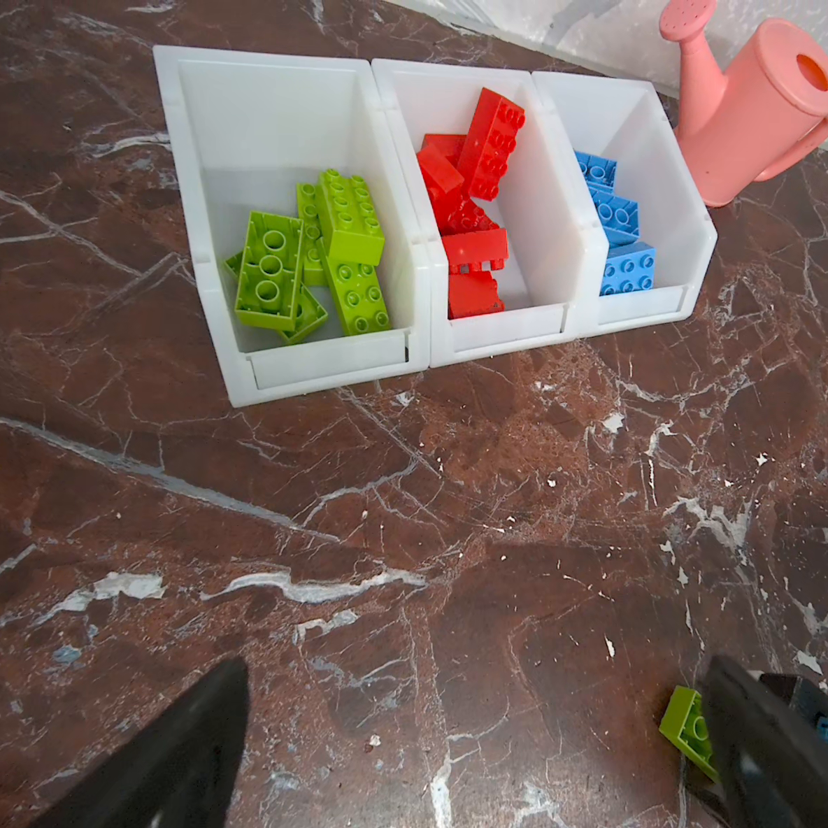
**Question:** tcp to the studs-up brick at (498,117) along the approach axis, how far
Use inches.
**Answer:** 12.7 in

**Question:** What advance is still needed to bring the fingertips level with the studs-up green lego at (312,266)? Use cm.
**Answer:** 26.0 cm

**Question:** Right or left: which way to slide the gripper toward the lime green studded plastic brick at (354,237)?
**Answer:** Left

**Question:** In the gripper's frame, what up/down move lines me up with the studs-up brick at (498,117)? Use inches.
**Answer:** Up by 4.6 in

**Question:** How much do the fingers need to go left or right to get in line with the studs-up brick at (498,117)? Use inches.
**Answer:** Right by 0.9 in

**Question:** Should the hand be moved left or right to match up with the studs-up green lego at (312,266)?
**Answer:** Left

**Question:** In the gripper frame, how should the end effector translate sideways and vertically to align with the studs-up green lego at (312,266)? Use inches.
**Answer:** Left by 4.1 in, up by 1.2 in

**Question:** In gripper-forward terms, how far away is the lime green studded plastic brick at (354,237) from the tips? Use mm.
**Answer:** 240 mm

